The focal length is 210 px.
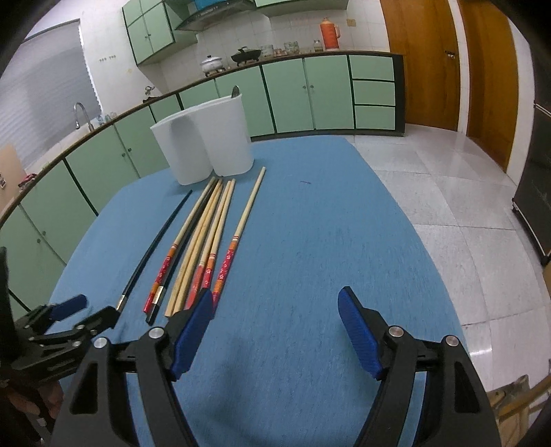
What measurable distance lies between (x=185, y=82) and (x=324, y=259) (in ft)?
9.567

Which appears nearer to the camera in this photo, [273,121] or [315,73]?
[315,73]

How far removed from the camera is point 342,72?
1257 millimetres

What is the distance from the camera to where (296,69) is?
133.0 centimetres

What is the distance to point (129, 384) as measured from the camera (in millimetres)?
111

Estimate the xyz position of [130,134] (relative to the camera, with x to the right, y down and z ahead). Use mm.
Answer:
(-1145, -786, 1243)

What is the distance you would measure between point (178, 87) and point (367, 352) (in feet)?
10.054

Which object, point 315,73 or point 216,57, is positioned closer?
point 315,73

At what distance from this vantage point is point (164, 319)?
15.8cm

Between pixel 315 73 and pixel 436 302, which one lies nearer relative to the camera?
pixel 436 302

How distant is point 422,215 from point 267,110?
1536 millimetres

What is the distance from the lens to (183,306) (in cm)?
16.4

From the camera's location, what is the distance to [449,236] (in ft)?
2.321

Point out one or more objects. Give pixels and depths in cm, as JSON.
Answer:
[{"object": "lone black chopstick", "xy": [151, 247], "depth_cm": 23.1}]

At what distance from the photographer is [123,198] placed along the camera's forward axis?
396 mm

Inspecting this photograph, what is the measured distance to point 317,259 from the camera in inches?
6.89

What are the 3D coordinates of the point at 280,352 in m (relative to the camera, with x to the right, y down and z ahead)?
(0.003, 0.079, 0.125)

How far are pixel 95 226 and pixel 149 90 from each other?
7.650 ft
